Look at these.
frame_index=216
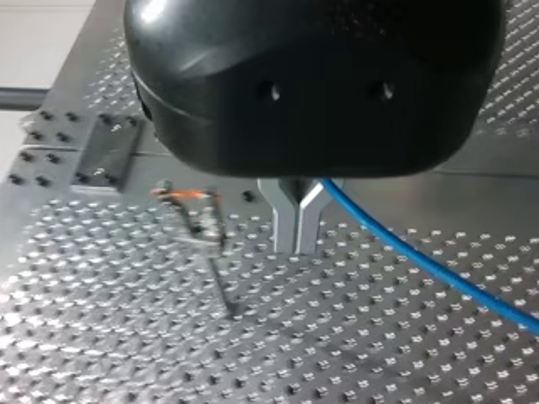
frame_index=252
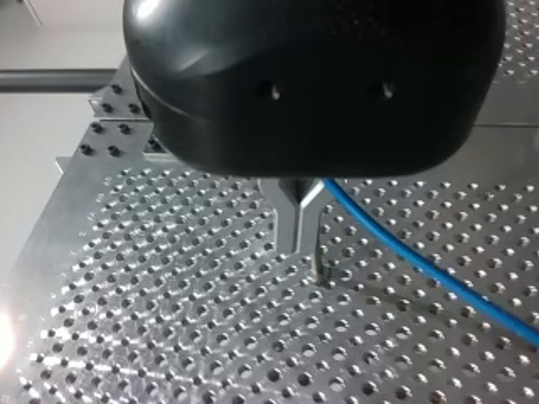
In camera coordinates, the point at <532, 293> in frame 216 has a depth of 414 mm.
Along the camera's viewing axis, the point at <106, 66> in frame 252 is 1786 mm out.
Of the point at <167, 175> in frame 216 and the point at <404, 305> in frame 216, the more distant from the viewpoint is the point at <167, 175> in frame 216.
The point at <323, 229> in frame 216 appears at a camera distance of 460 mm.
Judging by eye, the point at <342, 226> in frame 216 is 463 mm from the camera.
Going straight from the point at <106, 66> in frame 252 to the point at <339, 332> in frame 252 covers 1662 mm.
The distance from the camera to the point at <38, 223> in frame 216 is 487 mm.
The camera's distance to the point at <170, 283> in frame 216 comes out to 440 mm.
